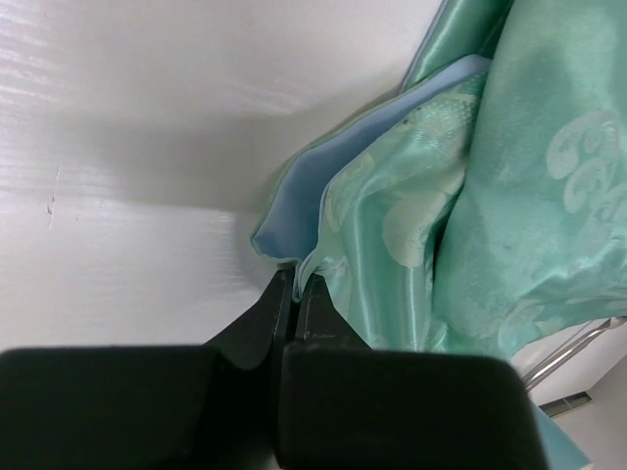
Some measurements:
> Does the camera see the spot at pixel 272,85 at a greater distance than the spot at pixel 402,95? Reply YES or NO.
NO
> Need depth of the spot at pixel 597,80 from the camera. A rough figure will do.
0.15 meters
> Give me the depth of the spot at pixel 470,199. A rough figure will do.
0.17 meters
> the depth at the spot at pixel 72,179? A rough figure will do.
0.12 meters
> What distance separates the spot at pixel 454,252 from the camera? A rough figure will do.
0.19 meters
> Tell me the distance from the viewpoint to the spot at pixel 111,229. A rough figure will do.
0.14 meters
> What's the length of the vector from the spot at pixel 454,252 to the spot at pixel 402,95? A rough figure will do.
0.08 meters
